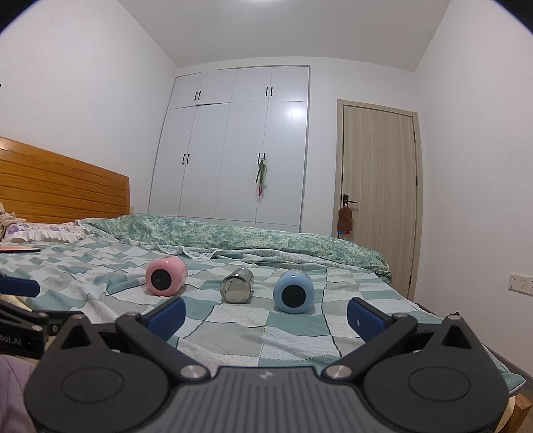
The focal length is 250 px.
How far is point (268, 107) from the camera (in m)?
2.412
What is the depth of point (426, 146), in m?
2.066
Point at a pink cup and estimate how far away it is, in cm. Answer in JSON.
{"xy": [166, 276], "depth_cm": 48.0}
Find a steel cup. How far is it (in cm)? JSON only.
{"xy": [237, 285], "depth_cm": 50.4}
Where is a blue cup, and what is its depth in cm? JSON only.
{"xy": [293, 291], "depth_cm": 46.4}
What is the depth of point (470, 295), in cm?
127.4
